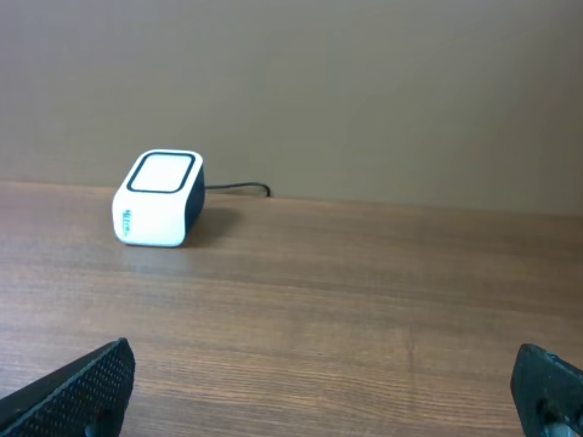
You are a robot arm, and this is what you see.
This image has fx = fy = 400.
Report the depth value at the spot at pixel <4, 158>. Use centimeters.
68.0 cm

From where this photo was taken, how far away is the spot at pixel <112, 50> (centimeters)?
57.7 cm

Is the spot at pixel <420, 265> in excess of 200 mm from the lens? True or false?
true

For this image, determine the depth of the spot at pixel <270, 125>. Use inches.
23.4 in

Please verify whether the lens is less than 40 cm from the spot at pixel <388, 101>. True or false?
false

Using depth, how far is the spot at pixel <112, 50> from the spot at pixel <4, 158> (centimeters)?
27.7 cm

